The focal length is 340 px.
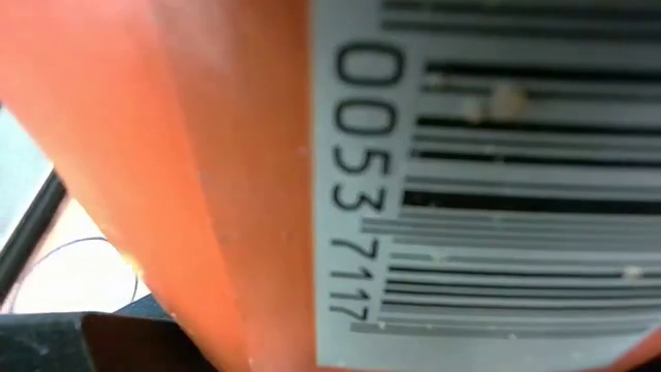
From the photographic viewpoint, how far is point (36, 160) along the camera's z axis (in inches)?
17.49

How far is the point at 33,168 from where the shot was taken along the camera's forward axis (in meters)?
0.437

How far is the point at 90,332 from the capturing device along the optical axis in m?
0.036

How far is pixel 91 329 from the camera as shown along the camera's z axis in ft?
0.119

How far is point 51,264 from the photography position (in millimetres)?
391

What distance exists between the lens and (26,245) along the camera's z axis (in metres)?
0.394

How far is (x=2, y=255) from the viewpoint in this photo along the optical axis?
38.0 centimetres

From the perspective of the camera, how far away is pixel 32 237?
399 mm

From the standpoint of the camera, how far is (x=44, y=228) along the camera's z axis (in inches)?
16.18
